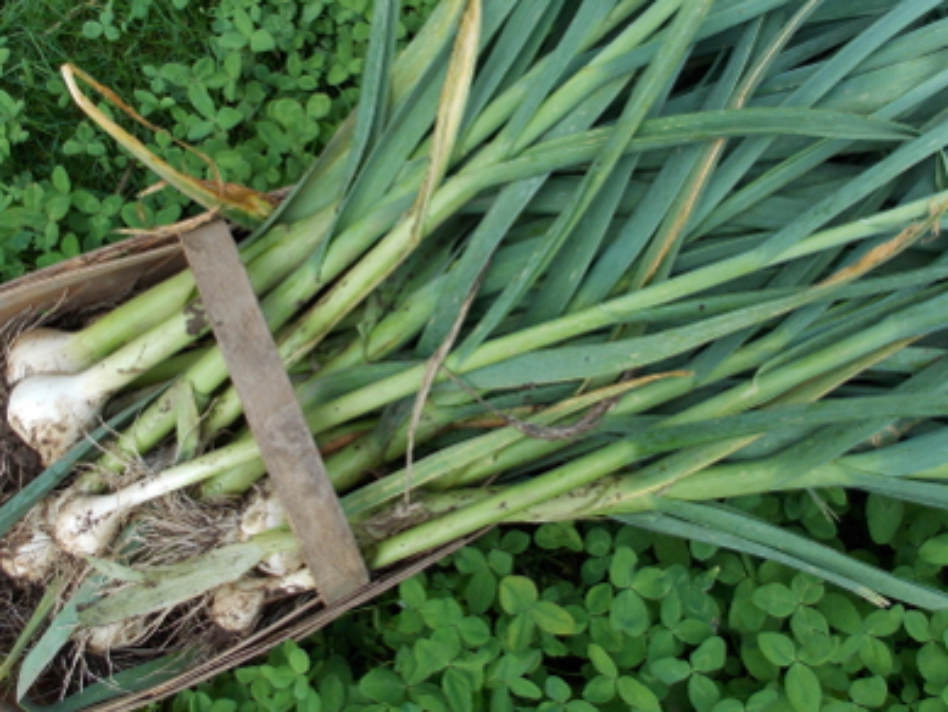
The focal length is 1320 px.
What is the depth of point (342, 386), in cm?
71.7
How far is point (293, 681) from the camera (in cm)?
79.2
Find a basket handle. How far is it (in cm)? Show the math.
Location: (274, 410)
Edge pixels: (201, 225), (347, 596)
Apparent size = √((347 - 201)² + (596 - 225)²) = 399 px
Real size ≈ 20.6 cm
Distance from the camera = focal length × real size / apparent size = 1320 × 20.6 / 399 = 68.2 cm
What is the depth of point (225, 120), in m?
0.891
